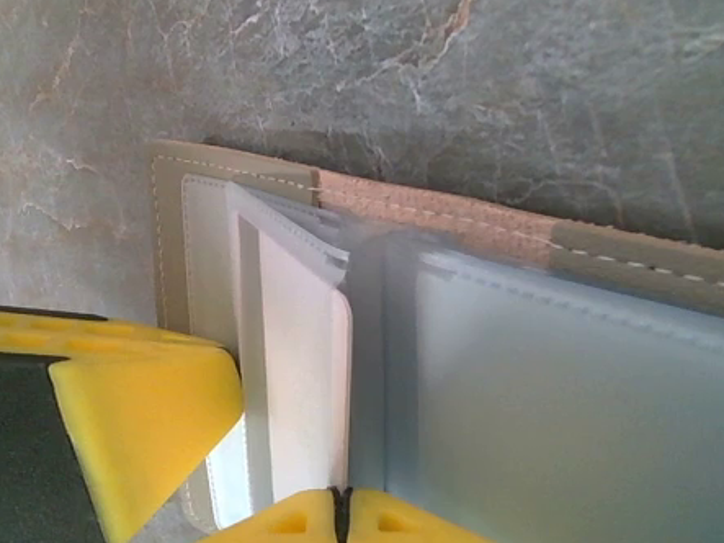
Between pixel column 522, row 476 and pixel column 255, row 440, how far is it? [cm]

6.5 cm

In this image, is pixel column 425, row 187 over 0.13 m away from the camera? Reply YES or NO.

NO

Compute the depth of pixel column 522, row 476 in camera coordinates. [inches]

3.4 in

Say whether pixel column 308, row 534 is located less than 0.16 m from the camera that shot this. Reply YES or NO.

YES

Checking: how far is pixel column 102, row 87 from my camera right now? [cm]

17.2 cm

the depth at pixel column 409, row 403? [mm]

100 mm

